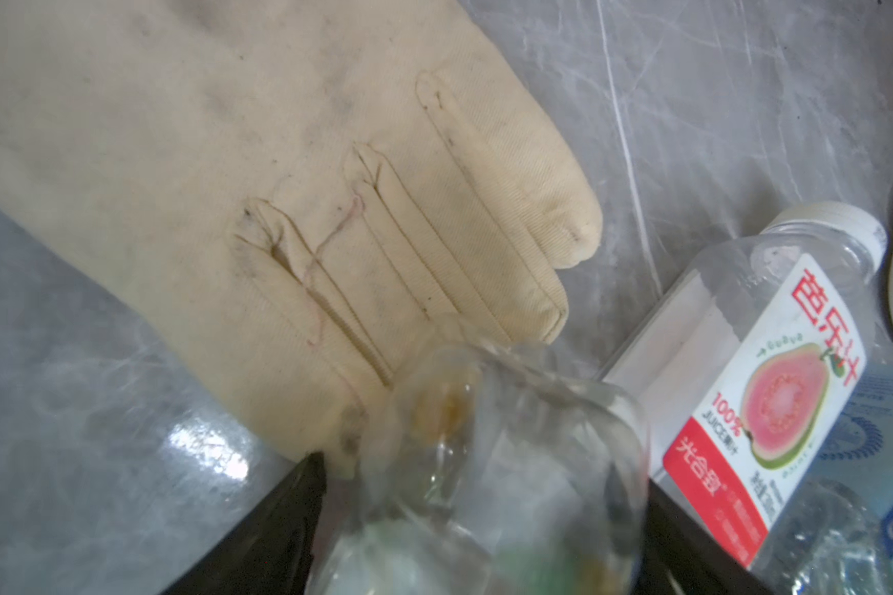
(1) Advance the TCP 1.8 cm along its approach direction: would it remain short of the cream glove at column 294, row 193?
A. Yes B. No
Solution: A.
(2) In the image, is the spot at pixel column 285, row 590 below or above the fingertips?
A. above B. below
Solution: B.
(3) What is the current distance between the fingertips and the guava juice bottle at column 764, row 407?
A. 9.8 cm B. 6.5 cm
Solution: A.
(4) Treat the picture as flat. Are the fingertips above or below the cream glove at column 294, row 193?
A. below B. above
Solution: A.
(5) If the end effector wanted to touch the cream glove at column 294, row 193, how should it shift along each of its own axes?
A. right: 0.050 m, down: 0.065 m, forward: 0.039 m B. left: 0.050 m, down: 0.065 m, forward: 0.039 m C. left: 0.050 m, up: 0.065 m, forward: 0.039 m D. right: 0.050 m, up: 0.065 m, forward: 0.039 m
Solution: C.
